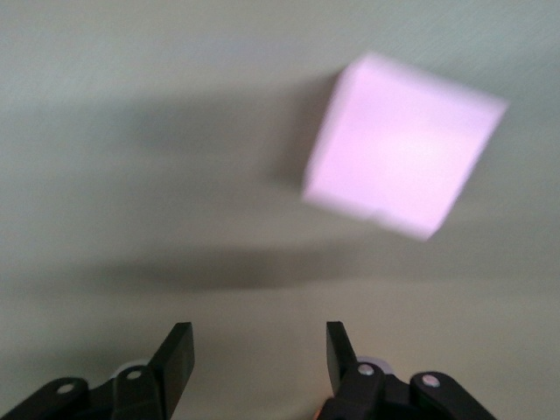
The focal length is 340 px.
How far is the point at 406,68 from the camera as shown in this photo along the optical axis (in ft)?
0.610

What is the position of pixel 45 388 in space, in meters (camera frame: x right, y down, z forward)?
(-0.073, 0.054, 0.103)

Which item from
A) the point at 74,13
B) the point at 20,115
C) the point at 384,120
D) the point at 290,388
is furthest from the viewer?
the point at 290,388

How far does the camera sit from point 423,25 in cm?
17.8

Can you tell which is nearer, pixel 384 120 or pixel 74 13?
pixel 384 120

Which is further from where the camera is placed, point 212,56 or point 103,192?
point 103,192

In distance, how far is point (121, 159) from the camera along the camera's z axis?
215mm

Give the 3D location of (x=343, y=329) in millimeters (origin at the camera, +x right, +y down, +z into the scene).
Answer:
(26, 51, 145)

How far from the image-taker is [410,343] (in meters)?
0.247

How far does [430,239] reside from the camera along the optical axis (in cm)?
21.9

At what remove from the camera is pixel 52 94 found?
0.204 metres

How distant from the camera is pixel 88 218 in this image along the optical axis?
0.231m

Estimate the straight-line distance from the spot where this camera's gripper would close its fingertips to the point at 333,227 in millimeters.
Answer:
88

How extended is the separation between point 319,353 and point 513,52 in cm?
22.8

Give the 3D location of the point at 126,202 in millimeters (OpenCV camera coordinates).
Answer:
(-104, -6, 225)

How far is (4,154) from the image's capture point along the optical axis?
219 mm

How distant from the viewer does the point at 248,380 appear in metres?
0.270

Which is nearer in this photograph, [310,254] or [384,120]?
[384,120]

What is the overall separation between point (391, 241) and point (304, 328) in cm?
9.1

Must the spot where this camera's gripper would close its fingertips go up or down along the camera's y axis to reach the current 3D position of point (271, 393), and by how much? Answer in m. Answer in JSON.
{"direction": "down", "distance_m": 0.088}

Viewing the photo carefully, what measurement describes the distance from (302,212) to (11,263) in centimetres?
21.8

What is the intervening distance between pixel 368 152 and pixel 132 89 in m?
0.145

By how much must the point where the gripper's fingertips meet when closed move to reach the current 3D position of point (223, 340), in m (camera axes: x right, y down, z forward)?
(-0.034, 0.039, 0.094)

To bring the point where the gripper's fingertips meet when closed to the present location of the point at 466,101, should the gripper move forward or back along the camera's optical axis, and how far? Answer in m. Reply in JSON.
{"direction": "back", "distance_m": 0.025}

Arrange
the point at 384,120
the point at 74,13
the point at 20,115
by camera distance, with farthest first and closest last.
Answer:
the point at 20,115 > the point at 74,13 > the point at 384,120

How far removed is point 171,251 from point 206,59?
127 mm

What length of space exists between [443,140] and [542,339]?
0.628ft
